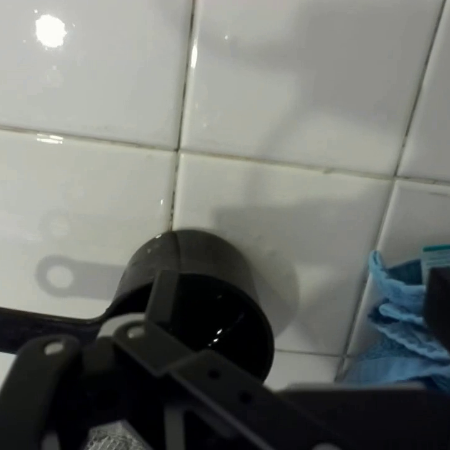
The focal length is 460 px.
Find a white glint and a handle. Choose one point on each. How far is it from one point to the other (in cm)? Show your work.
White glint: pixel (51, 32), depth ≈ 20.3 cm
Handle: pixel (18, 325), depth ≈ 18.8 cm
Difference across the image ≈ 12.7 cm
Depth difference = 20.3 − 18.8 = 1.5 cm
Total distance = √(difference across the image² + depth difference²) = √(12.7² + 1.5²) = 12.8 cm
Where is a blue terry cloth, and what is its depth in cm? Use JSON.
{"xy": [407, 357], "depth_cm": 22.3}
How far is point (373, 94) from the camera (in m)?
0.217
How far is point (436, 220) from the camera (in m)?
0.242
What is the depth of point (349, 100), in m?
0.218
